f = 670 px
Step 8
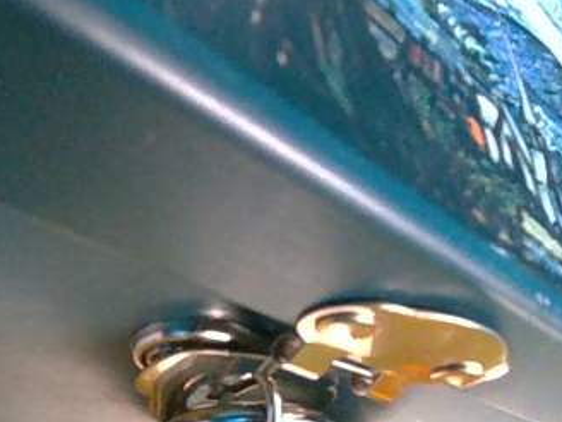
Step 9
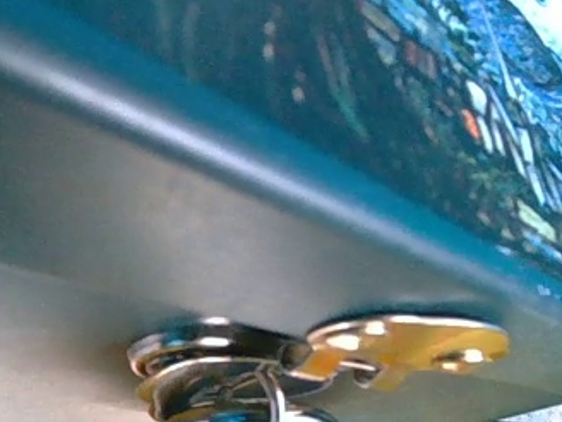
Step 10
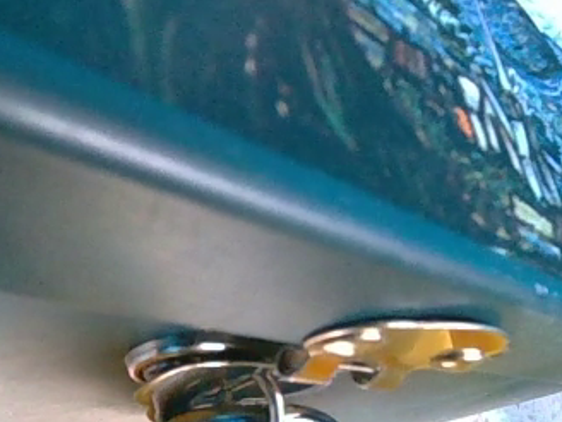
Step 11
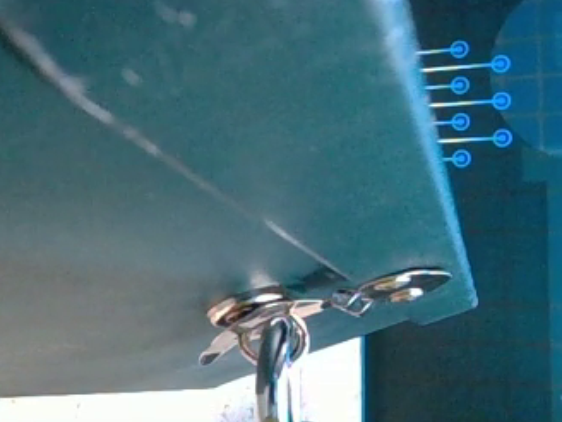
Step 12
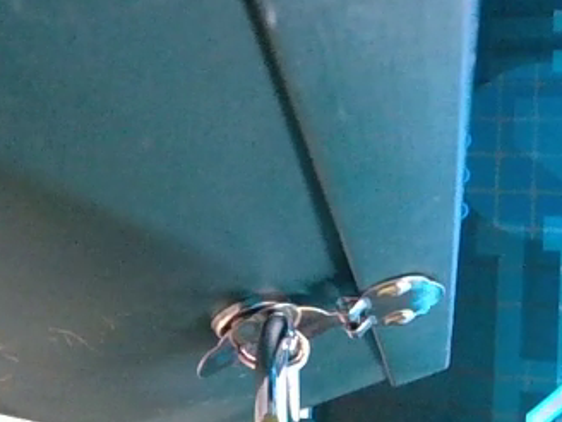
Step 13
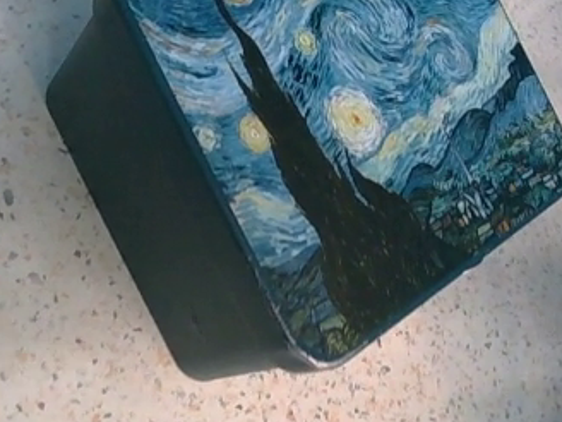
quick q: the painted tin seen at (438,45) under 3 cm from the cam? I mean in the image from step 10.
nope
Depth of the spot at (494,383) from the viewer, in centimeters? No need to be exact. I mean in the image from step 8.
8 cm
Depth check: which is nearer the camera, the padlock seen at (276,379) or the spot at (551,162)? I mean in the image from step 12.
the padlock seen at (276,379)
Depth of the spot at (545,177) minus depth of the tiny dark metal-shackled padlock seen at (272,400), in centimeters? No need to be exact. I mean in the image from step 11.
56 cm
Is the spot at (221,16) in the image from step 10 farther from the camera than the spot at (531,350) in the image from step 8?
nope
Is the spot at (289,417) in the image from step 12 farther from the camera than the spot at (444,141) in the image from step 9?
yep
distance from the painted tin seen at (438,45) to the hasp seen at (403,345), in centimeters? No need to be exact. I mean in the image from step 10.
3 cm
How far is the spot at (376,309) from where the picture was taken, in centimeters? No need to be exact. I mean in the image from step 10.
6 cm
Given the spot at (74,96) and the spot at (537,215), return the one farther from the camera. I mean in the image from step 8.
the spot at (537,215)
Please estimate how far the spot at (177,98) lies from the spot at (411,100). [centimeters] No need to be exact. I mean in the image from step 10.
3 cm
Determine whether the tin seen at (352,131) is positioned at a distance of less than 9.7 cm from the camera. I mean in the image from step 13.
nope
